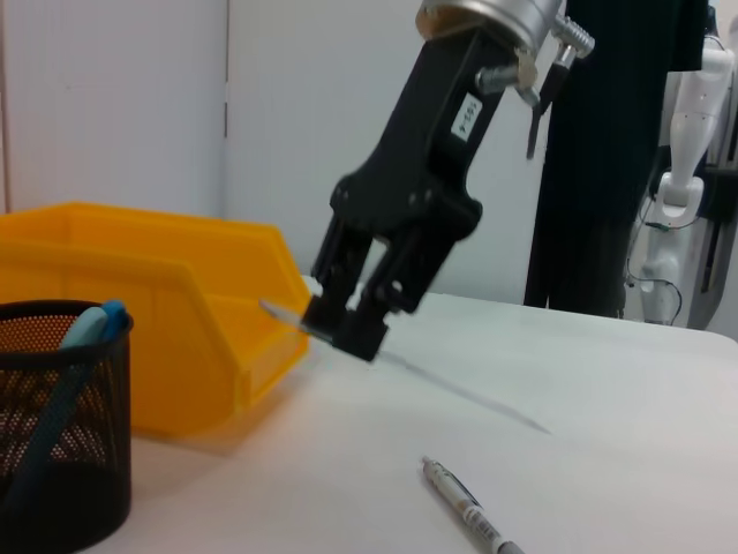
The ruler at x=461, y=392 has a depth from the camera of 55.7 centimetres.
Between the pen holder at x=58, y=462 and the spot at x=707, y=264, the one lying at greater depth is the spot at x=707, y=264.
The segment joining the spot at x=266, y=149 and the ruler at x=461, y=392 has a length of 47.7 centimetres.
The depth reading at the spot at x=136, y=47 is 69.0 centimetres.
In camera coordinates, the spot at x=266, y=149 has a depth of 90.5 centimetres.
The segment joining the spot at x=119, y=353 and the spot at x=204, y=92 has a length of 57.5 centimetres.
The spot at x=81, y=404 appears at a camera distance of 32.6 centimetres.
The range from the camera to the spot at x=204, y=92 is 84.6 centimetres.
